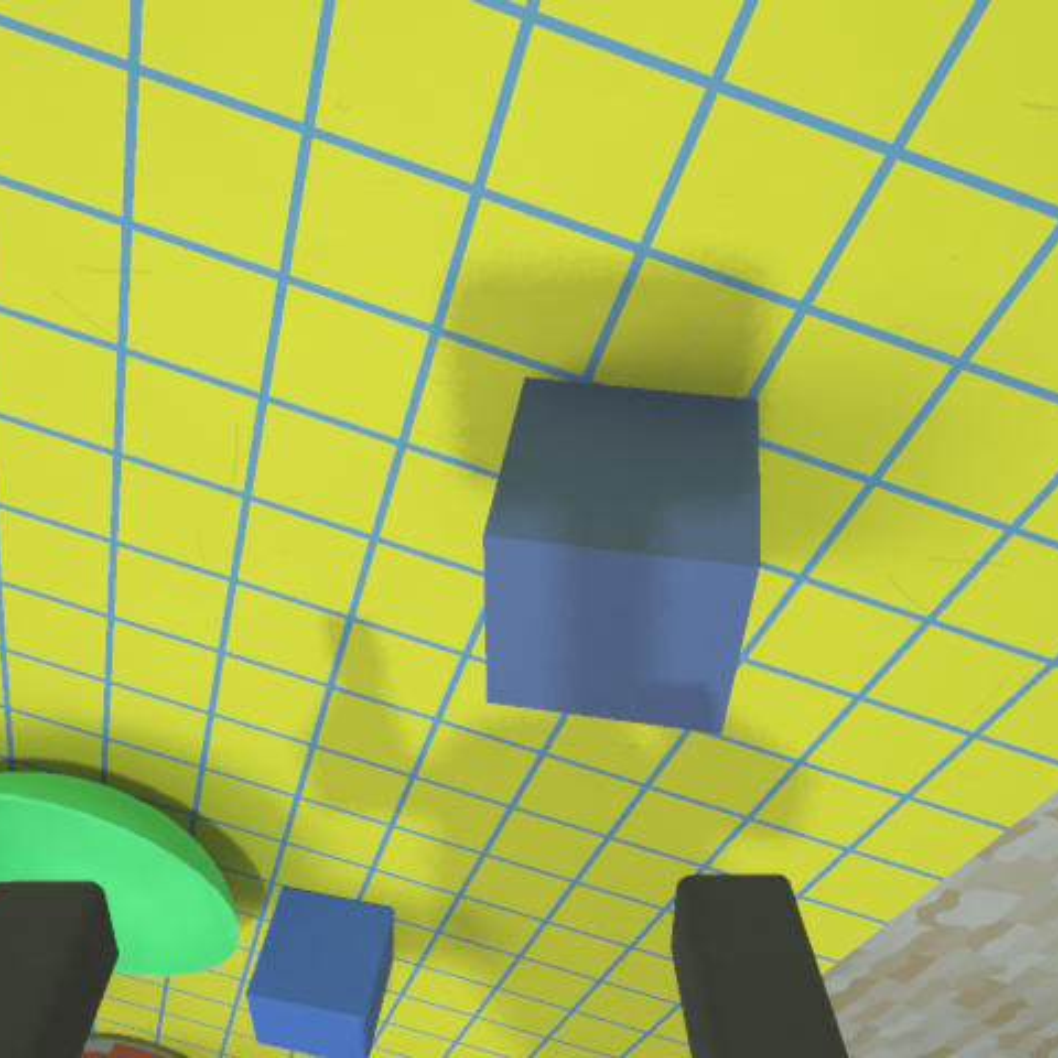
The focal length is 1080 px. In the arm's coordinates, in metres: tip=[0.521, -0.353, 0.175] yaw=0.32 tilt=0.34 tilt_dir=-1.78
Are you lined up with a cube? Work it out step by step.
Cube: at (622, 554)
Where the gripper would land: (547, 313)
Gap right in the image ~ 0.018 m
Gap up in the image ~ -0.015 m
Image right, in the arm's axes = (cos(yaw), sin(yaw)) = (cos(0.32), sin(0.32)) = (0.949, 0.315)
Image up, in the arm's axes = (-sin(yaw), cos(yaw)) = (-0.315, 0.949)
Move = gap right * image right + gap up * image up = 0.018 * (0.949, 0.315) + (-0.015) * (-0.315, 0.949) = (0.022, -0.009) m
Goal = tip + move = (0.521, -0.353) + (0.022, -0.009) = (0.543, -0.362) m
Length of the move = sqrt(0.022**2 + (-0.009)**2) = 0.024 m
Lined up (within 0.02 m)? 0.024 >= 0.02, so no
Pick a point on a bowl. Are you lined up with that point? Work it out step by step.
Bowl: at (73, 847)
Where the gripper would land: (547, 313)
Gap right in the image ~ -0.147 m
Gap up in the image ~ -0.214 m
Image right, in the arm's axes = (cos(yaw), sin(yaw)) = (cos(0.32), sin(0.32)) = (0.949, 0.315)
Image up, in the arm's axes = (-sin(yaw), cos(yaw)) = (-0.315, 0.949)
Move = gap right * image right + gap up * image up = -0.147 * (0.949, 0.315) + (-0.214) * (-0.315, 0.949) = (-0.072, -0.249) m
Goal = tip + move = (0.521, -0.353) + (-0.072, -0.249) = (0.449, -0.602) m
Length of the move = sqrt((-0.072)**2 + (-0.249)**2) = 0.259 m
Lined up (within 0.02 m)? 0.259 >= 0.02, so no
